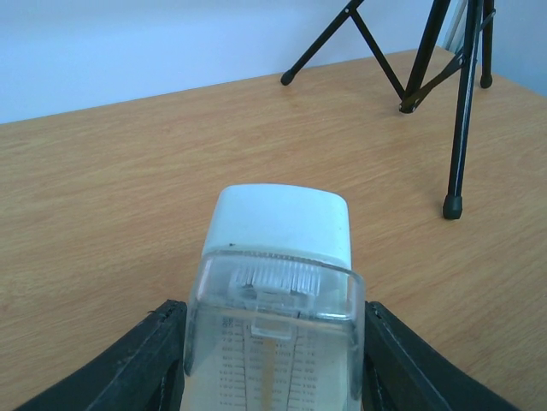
Please tell me the depth of the spot at <357, 257> as seen from the camera. -> Estimated at 12.7 inches.
Give me the range from the camera to the spot at <122, 247>. -> Looks like 12.8 inches.
Of the spot at <375, 106> and the spot at <388, 207>, which lies nearer to the camera? -> The spot at <388, 207> is nearer the lens.
Between the spot at <195, 88> and the spot at <137, 237>, which is further from where the shot was taken? -> The spot at <195, 88> lies farther out.
the depth at the spot at <236, 319>? -> The spot at <236, 319> sits about 3.2 inches away.
How far from the spot at <137, 237> is the spot at <122, 247>? -> About 0.7 inches.
Distance between the spot at <236, 319> and the spot at <195, 88> please -> About 21.4 inches.
